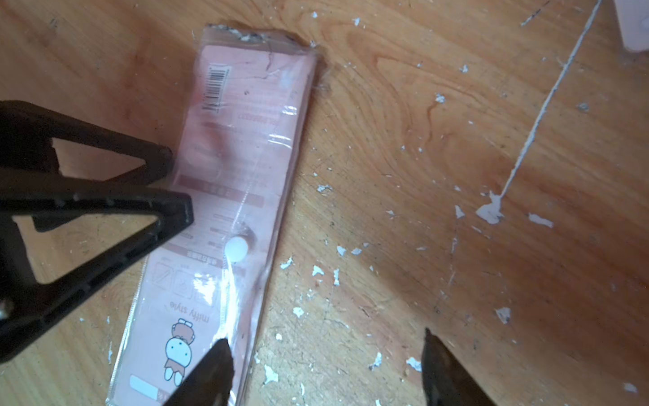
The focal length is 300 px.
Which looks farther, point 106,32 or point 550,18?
point 106,32

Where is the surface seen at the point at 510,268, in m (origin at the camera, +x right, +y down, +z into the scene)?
(0.086, 0.028, 0.140)

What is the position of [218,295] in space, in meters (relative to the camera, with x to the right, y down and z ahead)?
(-0.062, 0.050, 0.182)

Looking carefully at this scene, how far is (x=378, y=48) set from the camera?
0.16 metres

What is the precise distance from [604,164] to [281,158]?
15.7 centimetres

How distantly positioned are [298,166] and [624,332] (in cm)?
16.3

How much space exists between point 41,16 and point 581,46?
0.39 meters

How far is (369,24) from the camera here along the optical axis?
0.17 meters

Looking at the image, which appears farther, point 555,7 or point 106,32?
point 106,32

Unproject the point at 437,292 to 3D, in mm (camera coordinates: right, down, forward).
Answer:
(55, 40, 149)

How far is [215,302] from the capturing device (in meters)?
0.18

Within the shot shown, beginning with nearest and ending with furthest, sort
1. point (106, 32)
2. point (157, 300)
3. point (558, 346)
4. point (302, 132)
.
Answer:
point (558, 346) < point (302, 132) < point (157, 300) < point (106, 32)

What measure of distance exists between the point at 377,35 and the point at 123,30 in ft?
0.63

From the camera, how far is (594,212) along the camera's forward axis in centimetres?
13.2

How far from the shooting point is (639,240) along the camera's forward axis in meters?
0.13

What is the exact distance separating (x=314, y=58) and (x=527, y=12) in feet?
0.37

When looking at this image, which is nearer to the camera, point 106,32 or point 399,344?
point 399,344

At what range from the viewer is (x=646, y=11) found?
0.13 metres

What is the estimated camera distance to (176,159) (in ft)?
0.65

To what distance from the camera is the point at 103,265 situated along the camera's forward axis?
0.437ft

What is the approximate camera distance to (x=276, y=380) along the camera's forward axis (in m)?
0.17

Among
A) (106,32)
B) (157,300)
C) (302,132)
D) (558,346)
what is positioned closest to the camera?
(558,346)

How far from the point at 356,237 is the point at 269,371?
8.3 cm
